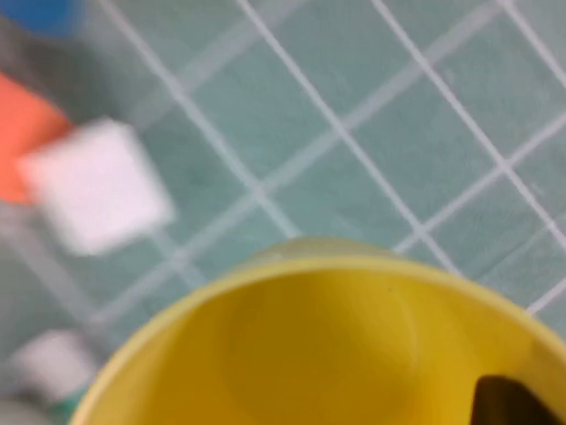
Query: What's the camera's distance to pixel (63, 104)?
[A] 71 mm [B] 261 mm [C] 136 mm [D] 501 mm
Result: [B]
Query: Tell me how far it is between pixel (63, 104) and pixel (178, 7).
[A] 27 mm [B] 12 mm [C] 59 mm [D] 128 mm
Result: [C]
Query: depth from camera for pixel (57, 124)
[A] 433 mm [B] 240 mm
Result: [B]
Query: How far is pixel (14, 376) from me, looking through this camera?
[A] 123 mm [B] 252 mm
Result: [B]
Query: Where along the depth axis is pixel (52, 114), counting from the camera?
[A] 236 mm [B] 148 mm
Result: [A]
